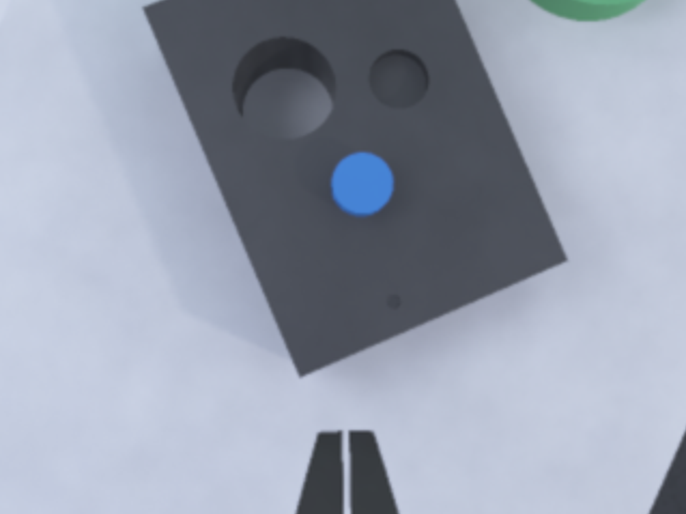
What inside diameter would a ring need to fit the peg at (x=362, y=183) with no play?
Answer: Approx. 0.03 m
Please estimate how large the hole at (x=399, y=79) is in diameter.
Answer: Approx. 0.03 m
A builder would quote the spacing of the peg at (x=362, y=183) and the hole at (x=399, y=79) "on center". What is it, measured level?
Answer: Approx. 0.05 m
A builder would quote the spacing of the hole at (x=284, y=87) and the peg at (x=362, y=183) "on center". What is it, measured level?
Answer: Approx. 0.06 m
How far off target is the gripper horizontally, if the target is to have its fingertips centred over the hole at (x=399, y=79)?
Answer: Approx. 0.13 m
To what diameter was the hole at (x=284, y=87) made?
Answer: Approx. 0.05 m
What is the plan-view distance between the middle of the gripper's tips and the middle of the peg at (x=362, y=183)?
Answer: Approx. 0.08 m
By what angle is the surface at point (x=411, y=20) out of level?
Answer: Approx. 0 degrees
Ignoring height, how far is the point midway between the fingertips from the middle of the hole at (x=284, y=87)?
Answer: Approx. 0.12 m
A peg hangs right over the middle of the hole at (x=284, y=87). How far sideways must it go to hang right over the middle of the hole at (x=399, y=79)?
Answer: Approx. 0.05 m
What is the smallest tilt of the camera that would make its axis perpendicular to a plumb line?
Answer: Approx. 87 degrees
